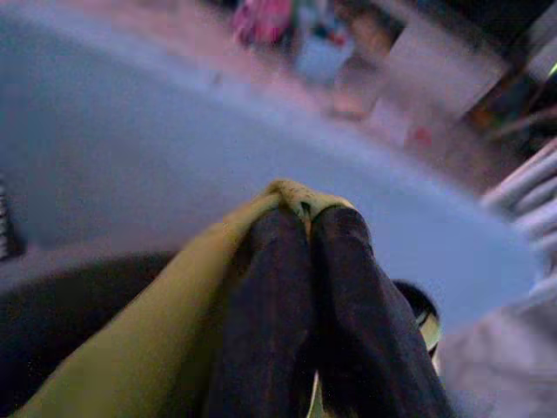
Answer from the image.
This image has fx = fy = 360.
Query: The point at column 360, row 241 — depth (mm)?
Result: 72 millimetres
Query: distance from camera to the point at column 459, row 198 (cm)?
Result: 22.1 centimetres
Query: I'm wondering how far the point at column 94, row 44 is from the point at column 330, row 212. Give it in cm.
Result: 16.2 centimetres
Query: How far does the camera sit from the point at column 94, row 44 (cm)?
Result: 17.4 centimetres
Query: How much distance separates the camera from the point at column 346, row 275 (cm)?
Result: 6.2 centimetres
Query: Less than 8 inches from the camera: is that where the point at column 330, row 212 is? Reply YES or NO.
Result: YES
